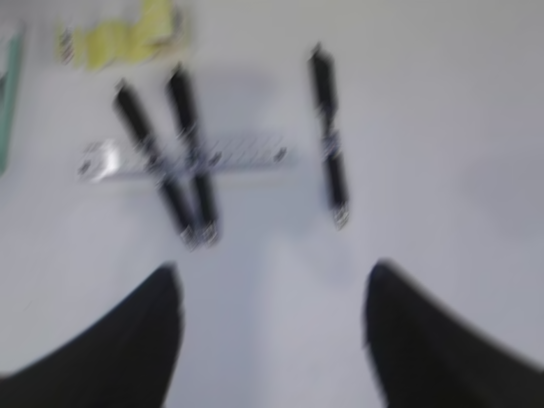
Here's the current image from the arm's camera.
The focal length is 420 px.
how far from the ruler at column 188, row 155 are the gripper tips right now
21.8 cm

